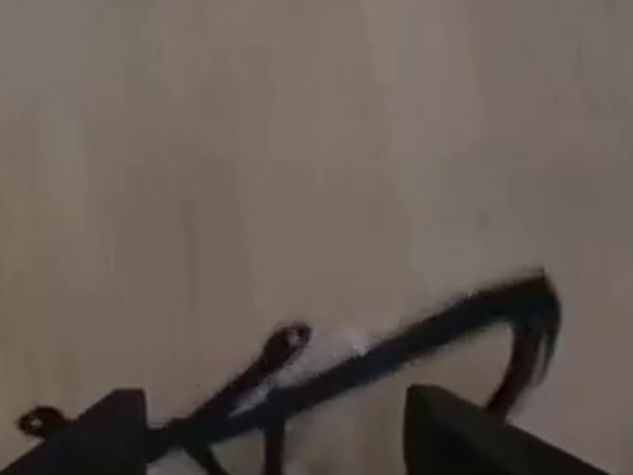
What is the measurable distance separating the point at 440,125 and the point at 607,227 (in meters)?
0.051

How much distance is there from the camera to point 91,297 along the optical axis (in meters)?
0.221

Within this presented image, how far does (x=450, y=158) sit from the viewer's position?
21.9 cm

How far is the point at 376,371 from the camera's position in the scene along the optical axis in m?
0.206

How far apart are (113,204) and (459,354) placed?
0.355ft

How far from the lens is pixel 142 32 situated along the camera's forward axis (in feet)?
0.795

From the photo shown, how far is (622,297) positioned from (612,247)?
0.52 inches

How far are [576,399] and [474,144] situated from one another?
7.2cm

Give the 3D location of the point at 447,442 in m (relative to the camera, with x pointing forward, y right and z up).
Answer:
(0.092, 0.015, -0.024)

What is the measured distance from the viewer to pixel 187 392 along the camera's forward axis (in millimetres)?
210

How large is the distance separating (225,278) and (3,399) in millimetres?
76

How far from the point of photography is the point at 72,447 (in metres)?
0.079

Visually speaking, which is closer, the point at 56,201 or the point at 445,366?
the point at 445,366

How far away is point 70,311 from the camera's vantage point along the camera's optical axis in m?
0.221

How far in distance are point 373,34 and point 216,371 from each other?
0.107m

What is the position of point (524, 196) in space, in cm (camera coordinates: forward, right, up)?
(21.4, 5.4, 1.0)

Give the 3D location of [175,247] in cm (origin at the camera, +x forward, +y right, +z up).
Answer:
(22.2, -4.1, -0.3)

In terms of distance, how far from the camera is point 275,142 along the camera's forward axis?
227mm

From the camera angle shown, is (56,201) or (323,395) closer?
(323,395)

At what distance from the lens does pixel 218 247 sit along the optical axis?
22.0 centimetres
